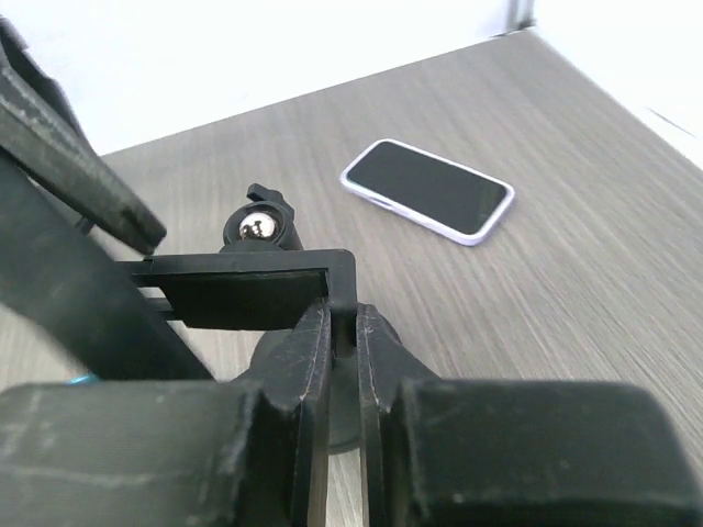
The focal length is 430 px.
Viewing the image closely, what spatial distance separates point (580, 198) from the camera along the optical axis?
1.234 feet

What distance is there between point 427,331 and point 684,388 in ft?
0.546

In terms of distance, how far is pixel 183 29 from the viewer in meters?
0.515

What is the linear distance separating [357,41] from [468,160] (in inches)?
10.93

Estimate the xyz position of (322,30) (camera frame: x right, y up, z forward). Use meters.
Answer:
(-0.040, 0.305, 0.559)

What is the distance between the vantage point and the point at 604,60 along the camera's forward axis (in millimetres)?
510

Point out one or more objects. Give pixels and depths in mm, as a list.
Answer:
- phone [428,189]: 393 mm
- shiny metal ball [256,225]: 170 mm

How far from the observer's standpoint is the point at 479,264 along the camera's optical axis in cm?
35.1

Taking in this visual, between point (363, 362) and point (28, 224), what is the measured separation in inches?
2.68

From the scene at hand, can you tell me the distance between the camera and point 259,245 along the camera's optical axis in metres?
0.156

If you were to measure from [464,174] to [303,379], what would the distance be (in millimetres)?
353

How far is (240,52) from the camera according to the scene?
0.553m

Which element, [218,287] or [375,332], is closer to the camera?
[375,332]

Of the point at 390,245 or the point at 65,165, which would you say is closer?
the point at 65,165

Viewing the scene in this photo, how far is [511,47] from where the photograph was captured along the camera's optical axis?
53.4 centimetres

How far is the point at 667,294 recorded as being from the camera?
1.019 ft

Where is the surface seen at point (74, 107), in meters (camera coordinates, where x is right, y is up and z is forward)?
(-0.359, 0.201, 0.548)

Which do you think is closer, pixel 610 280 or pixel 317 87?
pixel 610 280
